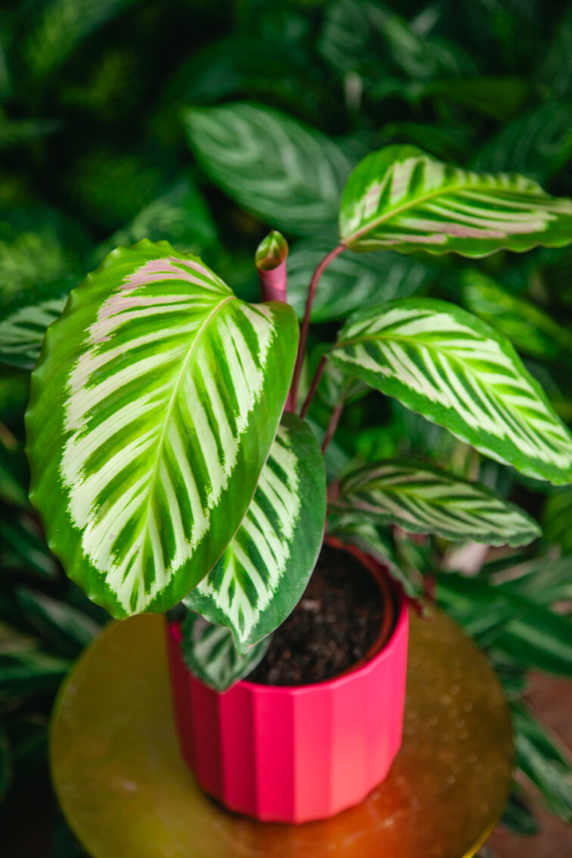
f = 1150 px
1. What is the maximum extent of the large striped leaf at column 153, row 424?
6.5 inches
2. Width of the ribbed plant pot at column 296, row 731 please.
5.3 inches
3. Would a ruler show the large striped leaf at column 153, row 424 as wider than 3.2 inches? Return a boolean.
True
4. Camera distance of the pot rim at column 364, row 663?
26.1 inches
